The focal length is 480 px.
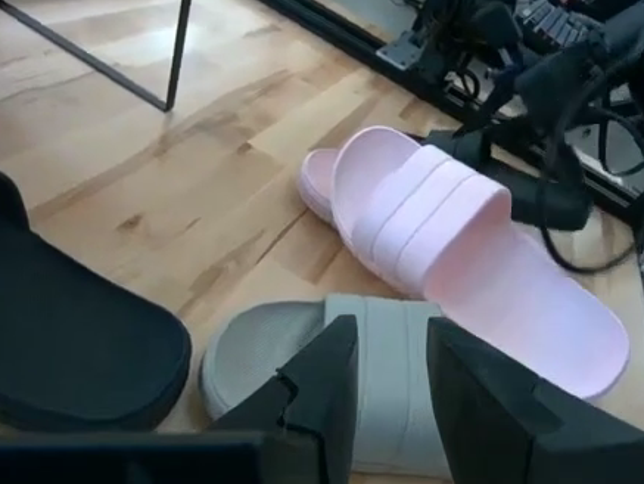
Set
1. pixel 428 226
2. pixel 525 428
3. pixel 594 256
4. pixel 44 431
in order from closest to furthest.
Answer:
pixel 525 428 < pixel 44 431 < pixel 428 226 < pixel 594 256

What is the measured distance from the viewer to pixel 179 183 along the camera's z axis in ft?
1.260

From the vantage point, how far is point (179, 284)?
321 millimetres

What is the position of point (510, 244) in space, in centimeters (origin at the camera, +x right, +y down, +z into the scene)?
(13.8, 0.2, 34.1)

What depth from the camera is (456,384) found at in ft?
0.272

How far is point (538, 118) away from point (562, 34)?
2.578 feet

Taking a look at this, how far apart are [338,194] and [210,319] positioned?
0.132 meters

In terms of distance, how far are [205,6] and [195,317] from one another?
0.469 m

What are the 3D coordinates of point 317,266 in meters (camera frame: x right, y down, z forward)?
(-0.003, 0.020, 0.386)

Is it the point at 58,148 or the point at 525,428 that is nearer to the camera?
the point at 525,428

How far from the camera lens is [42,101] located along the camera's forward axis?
1.255ft

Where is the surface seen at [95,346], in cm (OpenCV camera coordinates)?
(-11.7, 5.4, 25.2)

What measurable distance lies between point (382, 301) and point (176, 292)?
5.28 inches

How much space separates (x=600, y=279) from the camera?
22.17 inches

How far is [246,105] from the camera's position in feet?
1.651

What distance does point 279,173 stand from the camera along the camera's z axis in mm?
448

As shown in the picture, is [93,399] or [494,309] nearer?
[93,399]

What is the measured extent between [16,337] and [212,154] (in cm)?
22.9

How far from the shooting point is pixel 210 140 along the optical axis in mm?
437

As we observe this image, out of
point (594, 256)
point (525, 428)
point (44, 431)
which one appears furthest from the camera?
point (594, 256)

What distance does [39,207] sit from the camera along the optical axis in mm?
317

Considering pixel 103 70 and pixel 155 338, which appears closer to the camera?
pixel 155 338

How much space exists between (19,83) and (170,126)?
0.371 ft
